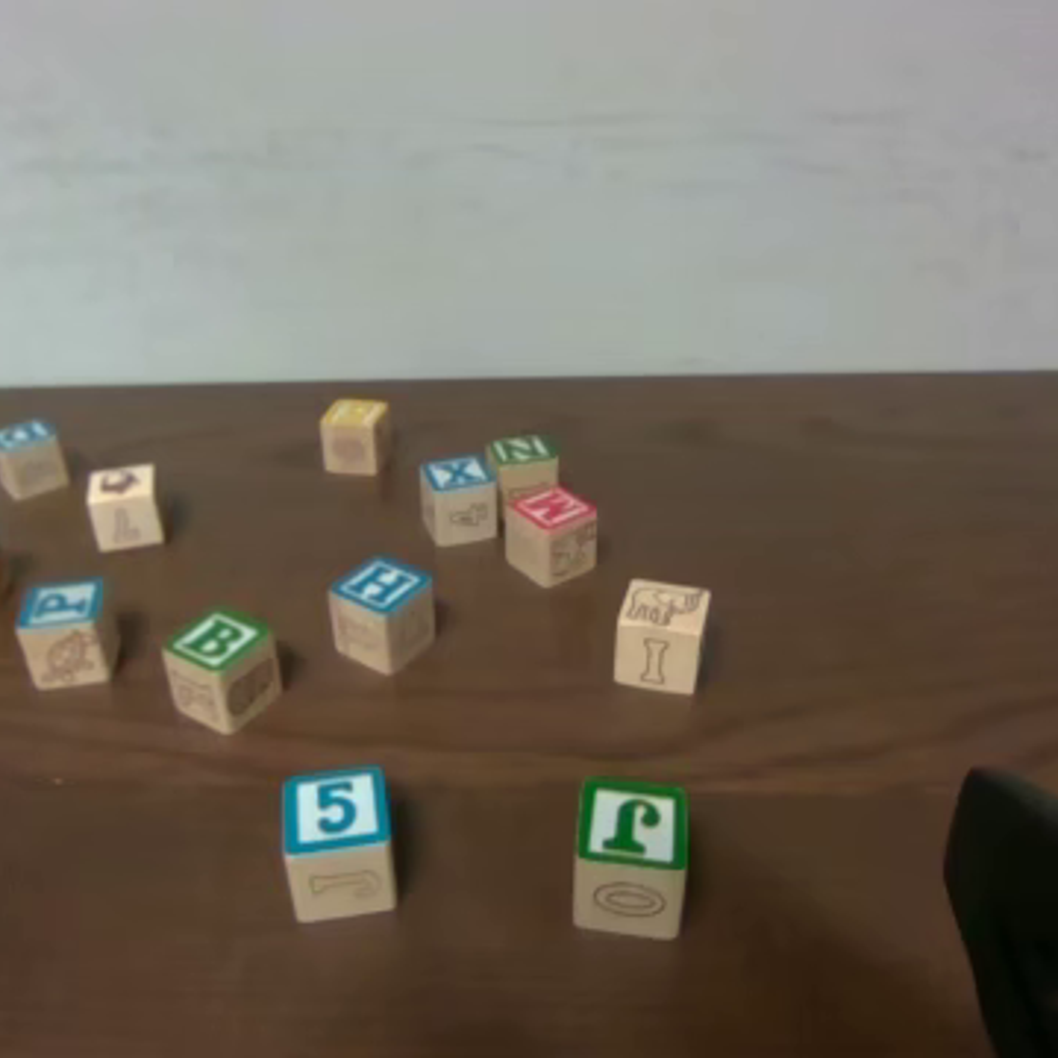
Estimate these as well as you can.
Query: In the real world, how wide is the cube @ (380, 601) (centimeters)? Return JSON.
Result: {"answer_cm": 4.0}
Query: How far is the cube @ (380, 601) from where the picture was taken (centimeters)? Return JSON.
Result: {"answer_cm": 36.3}
